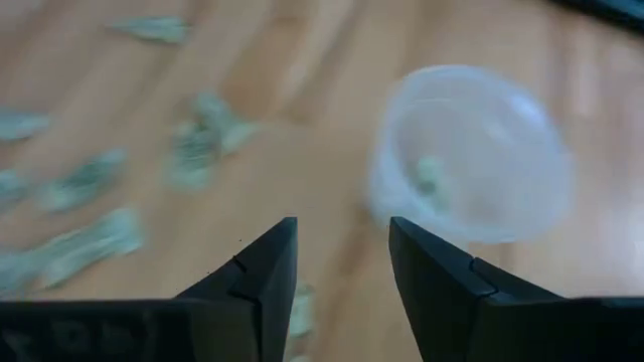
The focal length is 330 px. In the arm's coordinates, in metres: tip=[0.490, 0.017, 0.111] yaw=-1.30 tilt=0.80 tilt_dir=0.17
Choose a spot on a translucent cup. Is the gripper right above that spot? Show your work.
Translucent cup: pixel (473, 151)
Going straight down, the gripper lands at: (316, 283)
Gap right in the picture ≈ 0.107 m
Gap up in the picture ≈ 0.087 m
Picture right, in the arm's axes = (cos(yaw), sin(yaw)) = (cos(-1.30), sin(-1.30)) = (0.267, -0.964)
Picture up, in the arm's axes = (-sin(yaw), cos(yaw)) = (0.964, 0.267)
Move = gap right × picture right + gap up × picture up = 0.107 × (0.267, -0.964) + 0.087 × (0.964, 0.267) = (0.112, -0.080) m
Target = tip + move = (0.490, 0.017) + (0.112, -0.080) = (0.602, -0.063) m
Distance to move = √(0.112² + (-0.080)²) = 0.138 m
Lined up (within 0.02 m)? 0.138 ≥ 0.02, so no
